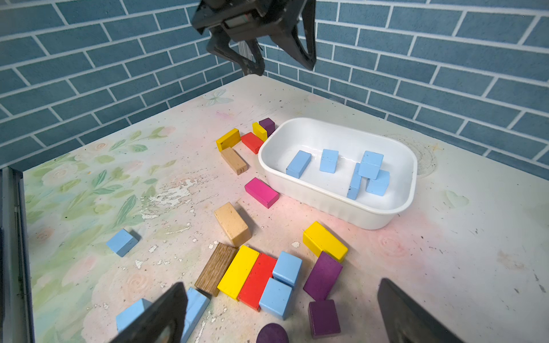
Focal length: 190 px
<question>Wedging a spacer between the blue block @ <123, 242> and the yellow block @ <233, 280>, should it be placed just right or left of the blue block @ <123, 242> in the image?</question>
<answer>right</answer>
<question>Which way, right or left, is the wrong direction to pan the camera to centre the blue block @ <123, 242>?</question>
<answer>right</answer>
